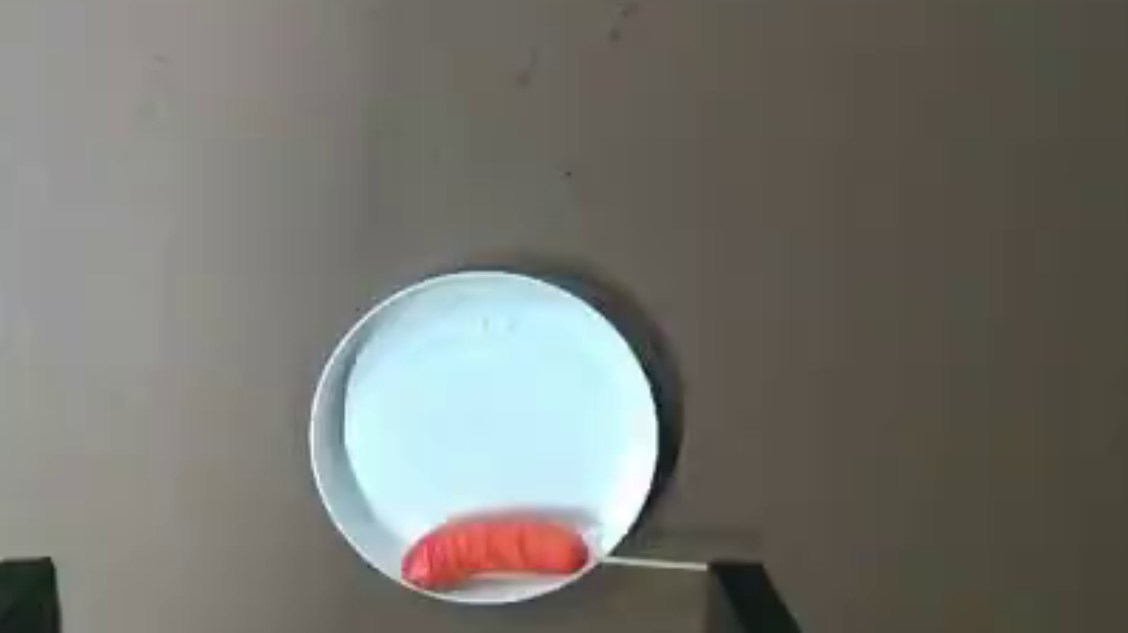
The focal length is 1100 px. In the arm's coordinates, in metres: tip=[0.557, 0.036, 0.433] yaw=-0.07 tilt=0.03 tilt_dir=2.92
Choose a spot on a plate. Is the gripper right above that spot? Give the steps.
Plate: at (490, 413)
Where the gripper would land: (460, 201)
Error right in the picture ≈ 0.016 m
Error up in the picture ≈ -0.115 m
Picture right, in the arm's axes = (cos(yaw), sin(yaw)) = (cos(-0.07), sin(-0.07)) = (0.998, -0.070)
Picture up, in the arm's axes = (-sin(yaw), cos(yaw)) = (0.070, 0.998)
Move = error right × picture right + error up × picture up = 0.016 × (0.998, -0.070) + (-0.115) × (0.070, 0.998) = (0.008, -0.116) m
Goal = tip + move = (0.557, 0.036) + (0.008, -0.116) = (0.565, -0.080) m
Distance to move = √(0.008² + (-0.116)²) = 0.116 m
Lined up (within 0.02 m)? 0.116 ≥ 0.02, so no
